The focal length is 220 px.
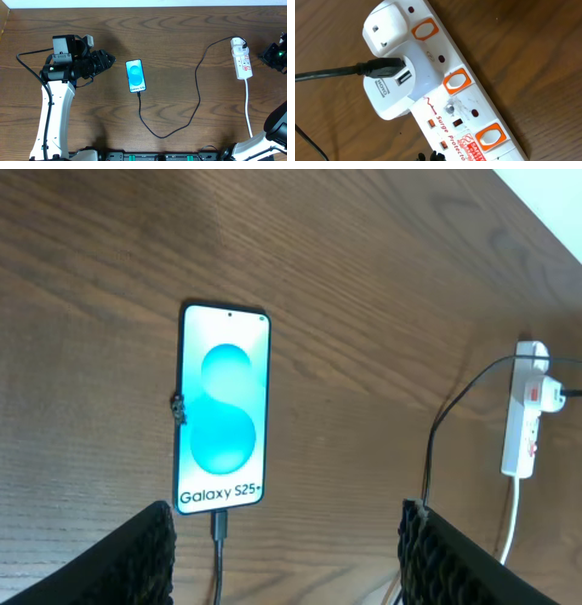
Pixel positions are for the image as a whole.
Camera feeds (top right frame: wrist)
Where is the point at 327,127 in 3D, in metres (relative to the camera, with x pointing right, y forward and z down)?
(-0.151, 0.287, 0.064)

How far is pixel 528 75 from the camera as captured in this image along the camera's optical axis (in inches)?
7.64

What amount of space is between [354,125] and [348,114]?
0.054 ft

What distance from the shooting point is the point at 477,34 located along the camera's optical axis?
0.686 feet

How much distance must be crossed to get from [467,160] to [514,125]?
2.03 inches

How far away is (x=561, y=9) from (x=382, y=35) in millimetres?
153

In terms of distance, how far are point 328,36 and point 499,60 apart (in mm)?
212

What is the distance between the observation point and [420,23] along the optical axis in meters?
0.203

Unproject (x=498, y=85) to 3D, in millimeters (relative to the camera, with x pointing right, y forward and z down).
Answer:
(53, 203, 5)

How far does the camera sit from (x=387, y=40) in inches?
8.30

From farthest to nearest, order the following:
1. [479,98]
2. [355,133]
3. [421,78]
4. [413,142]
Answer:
1. [355,133]
2. [413,142]
3. [479,98]
4. [421,78]

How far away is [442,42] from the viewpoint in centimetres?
19.9

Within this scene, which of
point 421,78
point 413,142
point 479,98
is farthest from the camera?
point 413,142

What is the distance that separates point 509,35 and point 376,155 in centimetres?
19.3

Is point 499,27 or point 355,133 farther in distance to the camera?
point 355,133

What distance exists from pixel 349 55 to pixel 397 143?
122 millimetres

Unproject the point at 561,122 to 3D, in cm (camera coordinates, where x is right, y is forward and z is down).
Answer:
(9.9, 18.5, 3.4)

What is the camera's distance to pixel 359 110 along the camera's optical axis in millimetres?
264

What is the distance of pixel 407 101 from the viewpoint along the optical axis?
0.570 feet

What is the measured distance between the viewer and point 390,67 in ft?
0.510

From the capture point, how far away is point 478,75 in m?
0.209

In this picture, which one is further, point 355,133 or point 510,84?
point 355,133

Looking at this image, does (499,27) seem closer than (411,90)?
No
